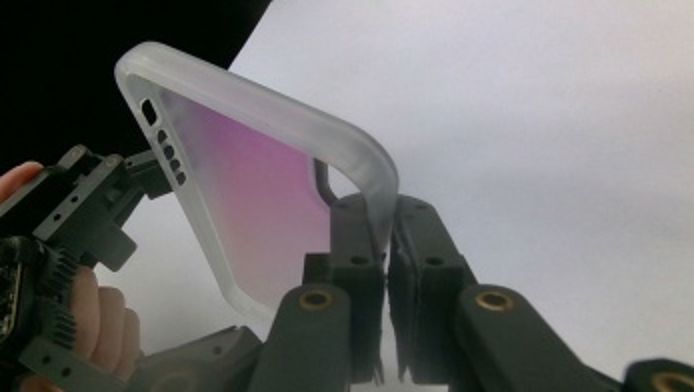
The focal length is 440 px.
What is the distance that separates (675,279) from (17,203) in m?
0.28

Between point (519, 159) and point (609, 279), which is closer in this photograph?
point (609, 279)

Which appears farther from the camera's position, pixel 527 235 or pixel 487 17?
pixel 487 17

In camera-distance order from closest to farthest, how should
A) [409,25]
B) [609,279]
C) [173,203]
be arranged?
[609,279]
[409,25]
[173,203]

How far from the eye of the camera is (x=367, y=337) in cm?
7.8

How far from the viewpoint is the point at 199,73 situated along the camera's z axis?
0.11 m

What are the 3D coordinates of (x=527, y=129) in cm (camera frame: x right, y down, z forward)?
(10.0, -3.7, 24.4)

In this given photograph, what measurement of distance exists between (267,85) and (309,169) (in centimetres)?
33.7

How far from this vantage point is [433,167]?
0.881ft

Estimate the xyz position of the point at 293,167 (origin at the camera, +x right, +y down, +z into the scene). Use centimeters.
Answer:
(-1.7, -0.9, 13.8)

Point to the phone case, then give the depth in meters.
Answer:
[257,195], 0.169 meters

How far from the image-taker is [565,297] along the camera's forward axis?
0.19 meters

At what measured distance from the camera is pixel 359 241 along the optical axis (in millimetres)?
88

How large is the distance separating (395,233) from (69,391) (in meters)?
0.13

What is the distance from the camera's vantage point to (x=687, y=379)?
5.5cm

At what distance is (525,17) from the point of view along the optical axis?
11.30 inches

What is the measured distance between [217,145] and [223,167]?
1.1 centimetres

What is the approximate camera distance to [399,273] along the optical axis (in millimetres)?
90
